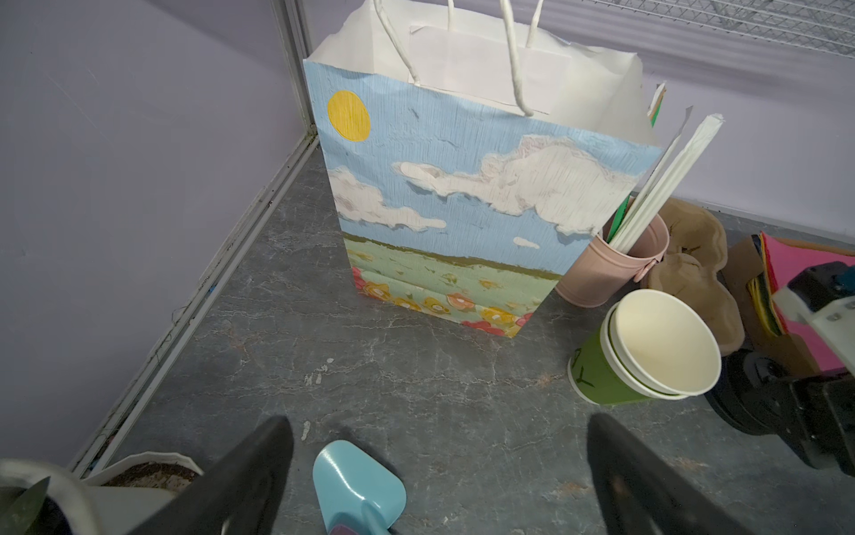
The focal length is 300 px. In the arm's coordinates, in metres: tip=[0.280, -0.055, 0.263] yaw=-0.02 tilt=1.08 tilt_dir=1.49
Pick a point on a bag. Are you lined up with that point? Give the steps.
Bag: at (462, 208)
Where the gripper would land, going straight down: (402, 472)
Gap right in the picture ~ 0.032 m
Gap up in the picture ~ 0.149 m
Picture right, in the arm's axes = (cos(yaw), sin(yaw)) = (cos(-0.02), sin(-0.02)) = (1.000, -0.020)
Picture up, in the arm's axes = (-sin(yaw), cos(yaw)) = (0.020, 1.000)
Move = gap right * picture right + gap up * picture up = 0.032 * (1.000, -0.020) + 0.149 * (0.020, 1.000) = (0.035, 0.148) m
Target = tip + move = (0.280, -0.055) + (0.035, 0.148) = (0.315, 0.093) m
Length of the move = sqrt(0.035**2 + 0.148**2) = 0.152 m
Lined up (within 0.02 m)? 0.152 >= 0.02, so no
